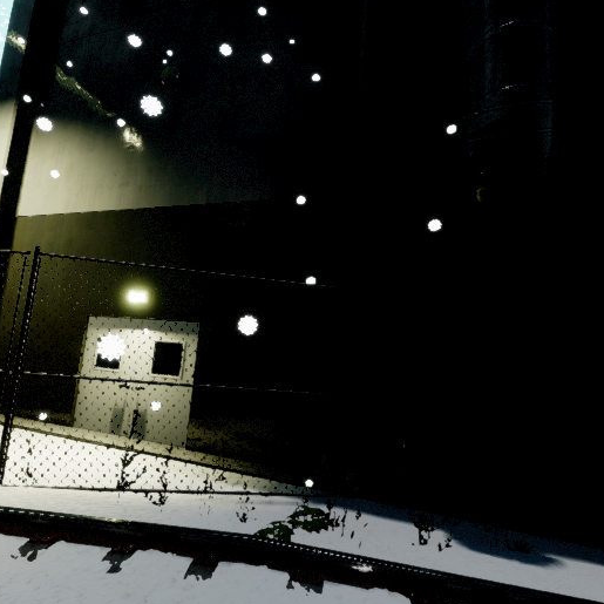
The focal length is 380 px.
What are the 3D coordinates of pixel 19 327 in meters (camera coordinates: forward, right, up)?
(8.91, -7.00, -0.65)

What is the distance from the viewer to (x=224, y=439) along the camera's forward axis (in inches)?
272

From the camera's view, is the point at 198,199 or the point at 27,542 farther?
the point at 198,199

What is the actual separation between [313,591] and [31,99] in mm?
12921

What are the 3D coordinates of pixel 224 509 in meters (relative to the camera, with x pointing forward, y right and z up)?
(4.33, -0.92, -2.44)

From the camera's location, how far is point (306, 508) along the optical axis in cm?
383

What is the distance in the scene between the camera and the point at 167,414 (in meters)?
7.43

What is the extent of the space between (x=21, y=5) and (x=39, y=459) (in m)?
12.2

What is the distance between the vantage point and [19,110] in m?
9.66

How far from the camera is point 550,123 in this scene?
15.1 ft

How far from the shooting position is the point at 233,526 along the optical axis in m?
3.68

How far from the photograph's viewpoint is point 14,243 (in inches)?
372

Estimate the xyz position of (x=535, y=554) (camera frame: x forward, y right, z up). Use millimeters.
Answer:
(4424, 2672, -2912)

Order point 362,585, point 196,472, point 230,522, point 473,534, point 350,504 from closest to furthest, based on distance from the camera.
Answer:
point 362,585
point 230,522
point 473,534
point 350,504
point 196,472

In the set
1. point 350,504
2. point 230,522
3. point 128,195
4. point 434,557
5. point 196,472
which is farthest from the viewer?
point 128,195

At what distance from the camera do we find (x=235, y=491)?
16.4ft

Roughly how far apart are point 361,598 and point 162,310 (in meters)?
6.37

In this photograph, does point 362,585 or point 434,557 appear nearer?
point 362,585

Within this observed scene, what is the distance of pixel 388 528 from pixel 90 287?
7.72 m

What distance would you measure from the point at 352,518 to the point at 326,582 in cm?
205

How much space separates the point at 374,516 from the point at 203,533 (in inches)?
109

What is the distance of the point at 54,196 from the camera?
929 centimetres

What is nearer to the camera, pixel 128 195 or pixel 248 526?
pixel 248 526
